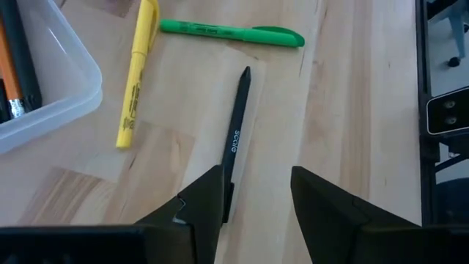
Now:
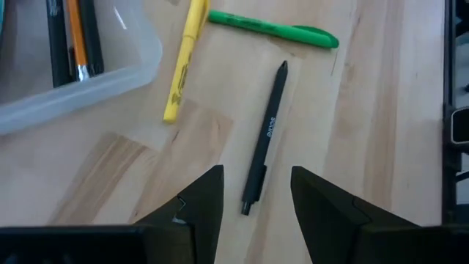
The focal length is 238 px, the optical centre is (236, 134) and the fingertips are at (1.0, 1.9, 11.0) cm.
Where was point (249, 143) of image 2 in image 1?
[213, 161]
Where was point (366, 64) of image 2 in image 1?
[335, 59]
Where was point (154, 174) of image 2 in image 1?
[112, 205]
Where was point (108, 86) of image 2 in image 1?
[48, 119]
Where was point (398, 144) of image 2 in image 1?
[373, 141]
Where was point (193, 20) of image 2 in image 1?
[142, 35]
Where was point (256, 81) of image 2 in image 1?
[217, 91]
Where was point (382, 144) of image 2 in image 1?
[357, 143]
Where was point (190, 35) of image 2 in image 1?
[140, 51]
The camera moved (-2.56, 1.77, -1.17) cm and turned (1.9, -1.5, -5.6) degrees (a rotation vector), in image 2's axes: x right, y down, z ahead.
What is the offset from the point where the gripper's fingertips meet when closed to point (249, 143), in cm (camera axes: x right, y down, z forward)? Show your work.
Same point in image 1: (213, 161)
Lens distortion: small
With the camera's turn undone = (213, 161) rotated by (-1.9, 1.5, 5.6) degrees = (216, 167)
Parallax in x = 216 - 249 = -33 px
Pixels from centre = 216 - 236 = -20 px
Depth = (focal length · move right - pixels from centre · move ahead) / parallax = (238 · (-2.56) - (-20) · (-1.17)) / (-33) = (-609.28 - 23.4) / (-33) = -632.68 / (-33) = 19.2 cm
Right of the camera = (x - centre x) · depth / focal length = (249 - 236) · 19.2 / 238 = 1.0 cm
Down from the camera = (y - centre y) · depth / focal length = (143 - 134) · 19.2 / 238 = 0.7 cm
Offset = (right, down, depth) - fingertips = (1.0, 0.7, 19.2) - (1.0, 1.9, 11.0) = (0.0, -1.2, 8.2) cm
Between the fingers? no
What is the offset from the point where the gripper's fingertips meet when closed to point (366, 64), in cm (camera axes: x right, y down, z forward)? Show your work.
Same point in image 1: (335, 59)
Lens distortion: small
With the camera's turn undone = (335, 59) rotated by (-1.9, 1.5, 5.6) degrees = (348, 77)
Parallax in x = 348 - 366 = -18 px
Pixels from centre = 348 - 236 = 112 px
Depth = (focal length · move right - pixels from centre · move ahead) / parallax = (238 · (-2.56) - 112 · (-1.17)) / (-18) = (-609.28 - (-131.04)) / (-18) = -478.24 / (-18) = 26.6 cm
Right of the camera = (x - centre x) · depth / focal length = (366 - 236) · 26.6 / 238 = 14.5 cm
Down from the camera = (y - centre y) · depth / focal length = (64 - 134) · 26.6 / 238 = -7.8 cm
Offset = (right, down, depth) - fingertips = (14.5, -7.8, 26.6) - (1.0, 1.9, 11.0) = (13.5, -9.7, 15.6) cm
Between the fingers? no
